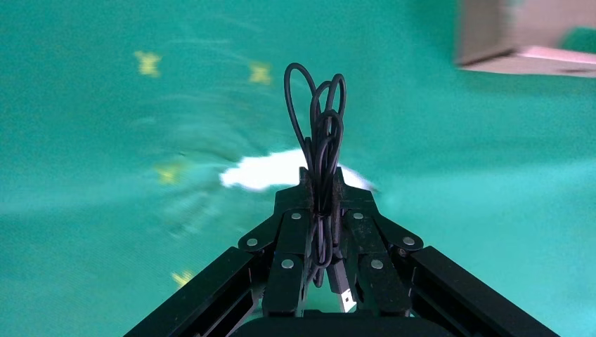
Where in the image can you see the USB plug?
[341, 291]

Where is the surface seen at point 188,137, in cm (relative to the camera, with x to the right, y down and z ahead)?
(-7.0, -2.1, 19.2)

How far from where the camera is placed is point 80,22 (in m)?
0.171

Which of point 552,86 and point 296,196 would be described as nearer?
point 296,196

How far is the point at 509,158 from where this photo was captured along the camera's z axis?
25.0 cm

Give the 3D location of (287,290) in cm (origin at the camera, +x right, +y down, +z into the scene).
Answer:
(-0.3, 3.1, 7.9)

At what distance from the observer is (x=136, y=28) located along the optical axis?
17.7 cm

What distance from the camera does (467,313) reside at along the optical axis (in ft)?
0.256

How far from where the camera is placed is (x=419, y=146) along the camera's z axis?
22.9 centimetres

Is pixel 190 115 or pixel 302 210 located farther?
pixel 190 115

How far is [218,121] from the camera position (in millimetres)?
194

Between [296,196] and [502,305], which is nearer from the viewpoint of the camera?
[502,305]

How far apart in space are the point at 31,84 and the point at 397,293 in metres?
0.213

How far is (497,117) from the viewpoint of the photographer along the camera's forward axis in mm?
242

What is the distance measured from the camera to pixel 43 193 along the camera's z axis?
177 mm

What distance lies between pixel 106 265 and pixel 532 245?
0.335 m

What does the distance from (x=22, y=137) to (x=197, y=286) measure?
165 millimetres

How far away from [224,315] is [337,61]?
0.174 m
